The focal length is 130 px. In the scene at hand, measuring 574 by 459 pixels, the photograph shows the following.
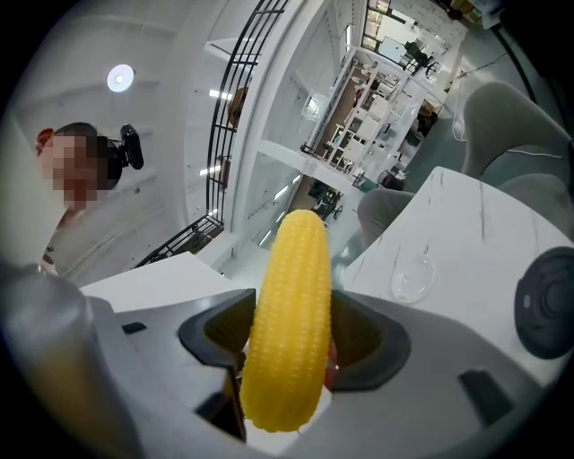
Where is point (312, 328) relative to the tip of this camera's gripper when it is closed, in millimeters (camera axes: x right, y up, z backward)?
(22, -17, 27)

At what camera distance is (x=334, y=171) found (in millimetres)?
2039

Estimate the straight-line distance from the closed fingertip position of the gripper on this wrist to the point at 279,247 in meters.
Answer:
0.035

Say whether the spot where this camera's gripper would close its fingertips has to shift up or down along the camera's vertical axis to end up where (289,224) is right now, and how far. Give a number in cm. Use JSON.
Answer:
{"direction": "up", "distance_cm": 5.5}

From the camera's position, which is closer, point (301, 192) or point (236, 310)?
point (236, 310)

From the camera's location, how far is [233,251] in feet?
13.746

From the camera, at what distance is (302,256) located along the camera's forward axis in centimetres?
10.5

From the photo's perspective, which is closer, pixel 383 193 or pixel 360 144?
pixel 383 193

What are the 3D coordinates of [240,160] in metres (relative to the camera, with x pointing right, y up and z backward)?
(-0.934, 1.243, -2.306)

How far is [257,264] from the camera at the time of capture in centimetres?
457.9

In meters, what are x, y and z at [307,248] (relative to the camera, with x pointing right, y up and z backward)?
(0.013, -0.018, -0.109)

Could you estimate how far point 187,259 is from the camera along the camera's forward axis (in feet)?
4.068

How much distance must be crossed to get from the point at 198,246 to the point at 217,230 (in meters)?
0.695

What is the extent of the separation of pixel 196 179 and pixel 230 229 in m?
2.682

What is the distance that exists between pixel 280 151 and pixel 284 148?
95 millimetres

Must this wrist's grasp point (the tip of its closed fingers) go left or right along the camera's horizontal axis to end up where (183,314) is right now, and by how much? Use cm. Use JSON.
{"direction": "left", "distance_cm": 5.2}

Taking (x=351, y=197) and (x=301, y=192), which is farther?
(x=301, y=192)

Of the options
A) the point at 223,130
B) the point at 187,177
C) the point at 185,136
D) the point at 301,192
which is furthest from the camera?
the point at 301,192

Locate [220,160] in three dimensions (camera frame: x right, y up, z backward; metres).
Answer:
(-1.637, 1.521, -2.763)

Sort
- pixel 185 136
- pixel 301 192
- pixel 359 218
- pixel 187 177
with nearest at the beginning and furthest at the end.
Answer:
pixel 359 218, pixel 185 136, pixel 187 177, pixel 301 192

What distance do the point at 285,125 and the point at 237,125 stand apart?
1.228 meters

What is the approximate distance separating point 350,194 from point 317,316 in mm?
2286

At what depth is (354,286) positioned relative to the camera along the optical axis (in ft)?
1.901

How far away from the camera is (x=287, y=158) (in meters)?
2.159

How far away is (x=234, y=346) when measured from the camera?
0.075 meters

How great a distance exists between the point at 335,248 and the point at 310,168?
2356mm

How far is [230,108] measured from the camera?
2.072 metres
